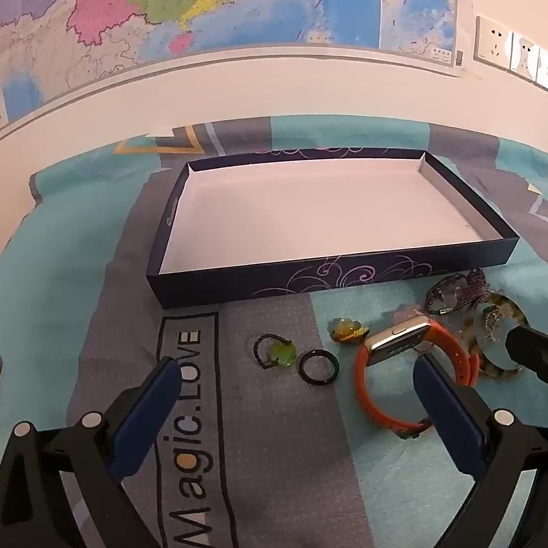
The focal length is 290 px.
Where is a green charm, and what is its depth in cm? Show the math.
Pixel: (282, 354)
Edges: (267, 353), (296, 355)
Size in pixels = sqrt((296 - 267)^2 + (355 - 353)^2) = 29 px
Actual size: about 1.7 cm
Distance from the camera = focal length * actual size / size in pixels = 290 * 1.7 / 29 = 17.0 cm
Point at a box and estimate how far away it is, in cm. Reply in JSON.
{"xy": [300, 220], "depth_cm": 25.6}
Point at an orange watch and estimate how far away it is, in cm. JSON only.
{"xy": [407, 334], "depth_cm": 14.8}
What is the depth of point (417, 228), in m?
0.252
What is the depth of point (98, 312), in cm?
18.2
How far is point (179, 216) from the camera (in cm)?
25.9
